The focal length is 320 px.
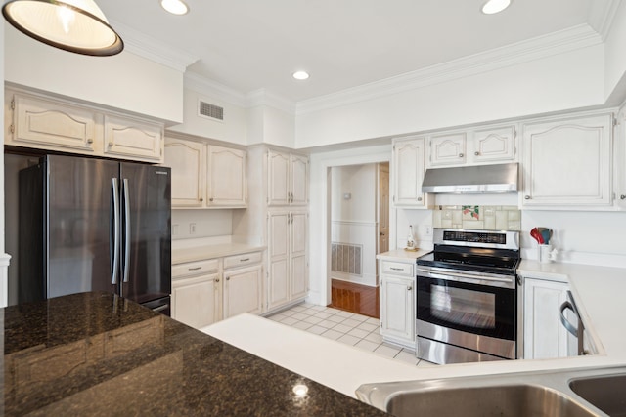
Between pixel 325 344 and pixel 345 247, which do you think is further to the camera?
pixel 345 247

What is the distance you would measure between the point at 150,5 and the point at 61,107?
0.94 meters

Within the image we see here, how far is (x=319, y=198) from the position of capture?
444 cm

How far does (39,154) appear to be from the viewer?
2.38 meters

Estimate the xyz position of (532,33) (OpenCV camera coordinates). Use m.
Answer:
(1.64, -1.31, 2.40)

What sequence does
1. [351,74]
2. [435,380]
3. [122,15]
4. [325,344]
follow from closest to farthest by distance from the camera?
1. [435,380]
2. [325,344]
3. [122,15]
4. [351,74]

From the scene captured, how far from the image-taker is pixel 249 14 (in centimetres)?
218

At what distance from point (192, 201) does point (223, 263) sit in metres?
0.72

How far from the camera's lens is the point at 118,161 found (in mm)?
2469

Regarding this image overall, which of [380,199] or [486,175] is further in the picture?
[380,199]

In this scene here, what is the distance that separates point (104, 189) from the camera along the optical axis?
7.30 ft

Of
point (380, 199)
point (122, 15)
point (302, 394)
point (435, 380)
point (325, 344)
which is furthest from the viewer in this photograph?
point (380, 199)

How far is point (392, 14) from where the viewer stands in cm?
216

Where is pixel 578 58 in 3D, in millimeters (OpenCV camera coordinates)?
(1986, -1127, 2402)

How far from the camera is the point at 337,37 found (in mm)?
2463

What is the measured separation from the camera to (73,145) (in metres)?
2.28

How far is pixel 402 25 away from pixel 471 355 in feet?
8.70

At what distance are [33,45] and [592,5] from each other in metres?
3.59

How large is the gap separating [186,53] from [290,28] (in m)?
0.99

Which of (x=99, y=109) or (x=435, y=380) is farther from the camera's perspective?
(x=99, y=109)

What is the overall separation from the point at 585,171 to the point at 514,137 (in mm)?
573

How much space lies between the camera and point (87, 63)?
228cm

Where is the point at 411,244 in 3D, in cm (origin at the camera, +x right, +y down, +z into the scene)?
(106, 39, 347)
